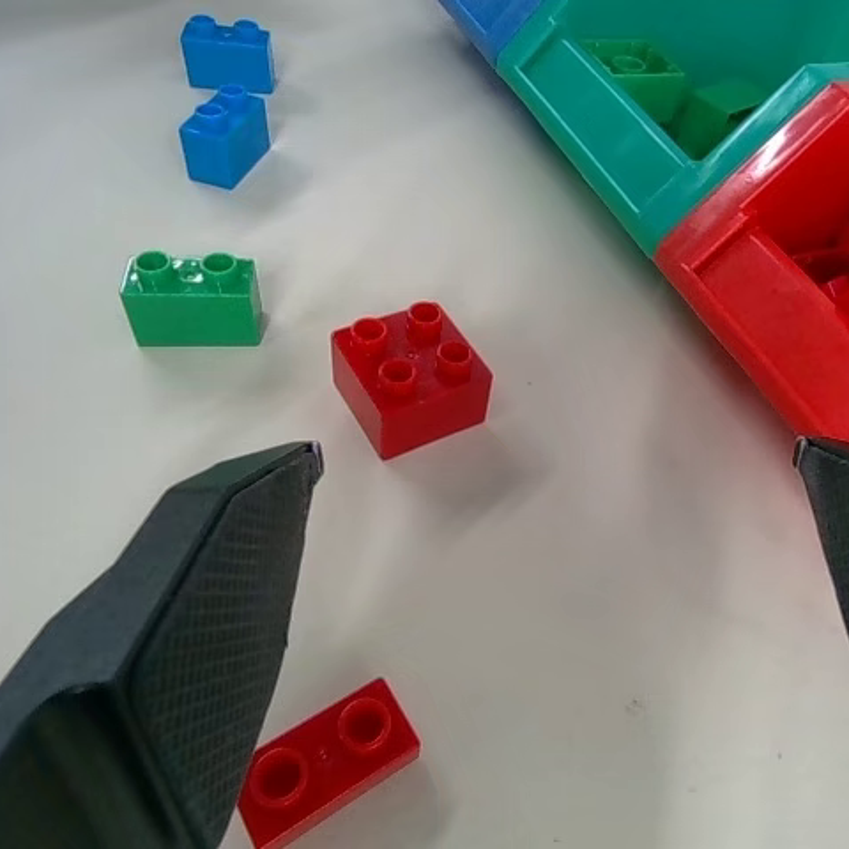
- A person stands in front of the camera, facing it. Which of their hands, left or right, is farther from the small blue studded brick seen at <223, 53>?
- left
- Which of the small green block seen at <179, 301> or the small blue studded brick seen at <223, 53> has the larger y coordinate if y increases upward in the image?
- the small blue studded brick
